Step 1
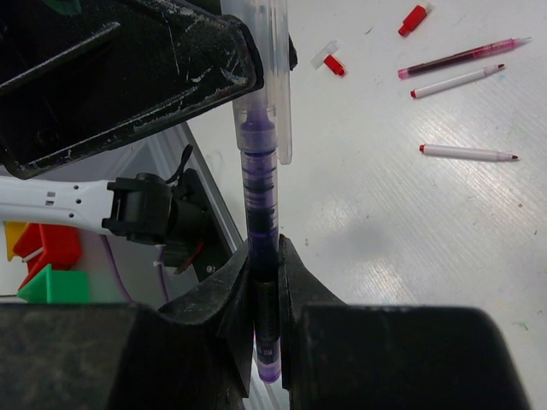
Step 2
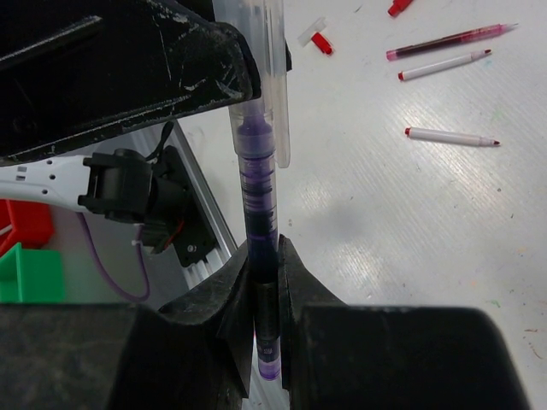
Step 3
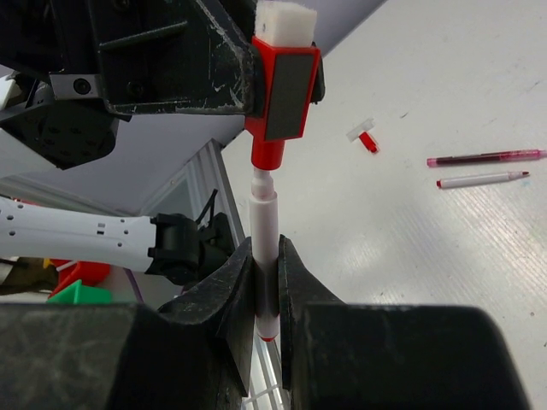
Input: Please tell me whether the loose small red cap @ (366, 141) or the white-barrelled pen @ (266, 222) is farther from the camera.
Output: the loose small red cap
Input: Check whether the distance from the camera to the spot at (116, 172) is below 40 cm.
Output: no
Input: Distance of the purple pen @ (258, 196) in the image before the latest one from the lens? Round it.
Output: about 9 cm
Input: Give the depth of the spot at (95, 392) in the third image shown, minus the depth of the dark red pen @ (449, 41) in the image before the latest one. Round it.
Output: -32 cm
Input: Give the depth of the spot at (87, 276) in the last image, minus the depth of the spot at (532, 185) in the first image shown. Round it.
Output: 45 cm
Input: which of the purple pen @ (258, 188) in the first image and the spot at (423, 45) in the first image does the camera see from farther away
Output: the spot at (423, 45) in the first image
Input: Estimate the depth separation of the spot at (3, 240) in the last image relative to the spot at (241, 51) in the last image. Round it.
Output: about 28 cm
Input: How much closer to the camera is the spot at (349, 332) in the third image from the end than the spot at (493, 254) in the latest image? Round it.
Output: 31 cm
